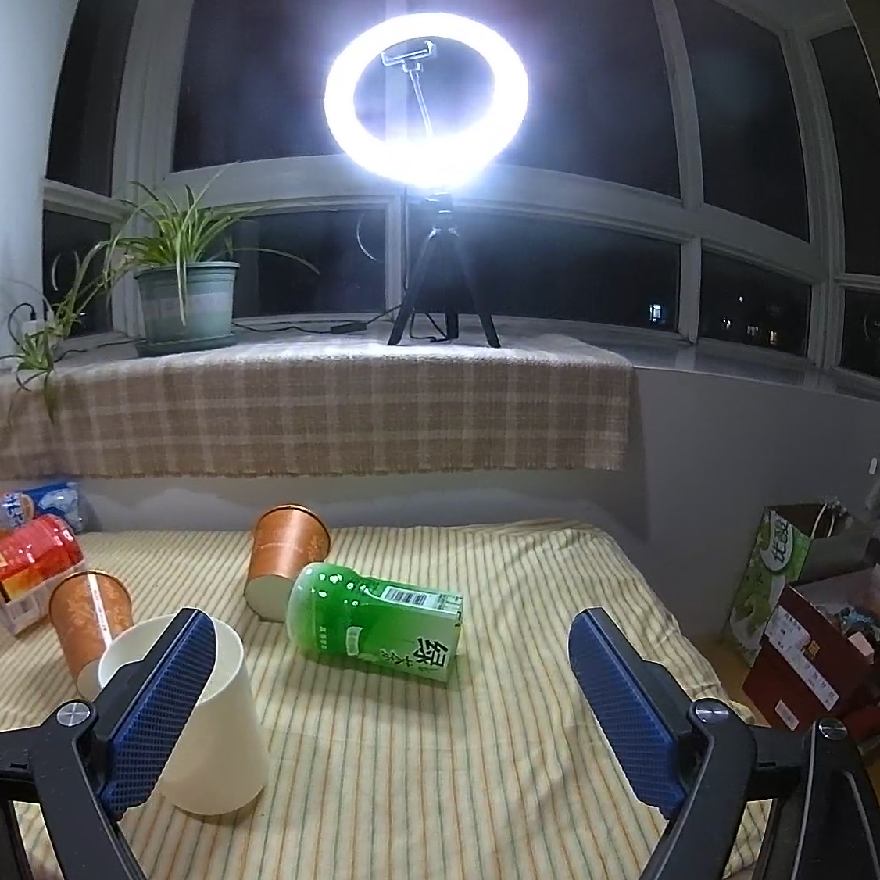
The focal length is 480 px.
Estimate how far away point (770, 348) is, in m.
1.22
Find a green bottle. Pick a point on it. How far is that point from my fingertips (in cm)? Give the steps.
Where the fingertips would meet: at (396, 613), depth ≈ 12.9 cm
Green bottle: at (399, 625), depth ≈ 29.3 cm
Ahead = object depth - fingertip depth = 29.3 - 12.9 = 16.4 cm
Right of the fingertips ≈ 0.3 cm
Down from the fingertips ≈ 5.5 cm
Straight-line distance = sqrt(ahead^2 + right^2 + down^2) = sqrt(16.4^2 + 0.3^2 + 5.5^2) = 17.3 cm
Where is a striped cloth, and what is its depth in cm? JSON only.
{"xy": [469, 827], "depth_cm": 19.7}
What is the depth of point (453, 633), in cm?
28.5
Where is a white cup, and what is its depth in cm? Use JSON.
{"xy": [216, 767], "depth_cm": 18.4}
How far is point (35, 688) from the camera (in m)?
0.26
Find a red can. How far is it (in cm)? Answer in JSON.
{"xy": [21, 569], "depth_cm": 30.2}
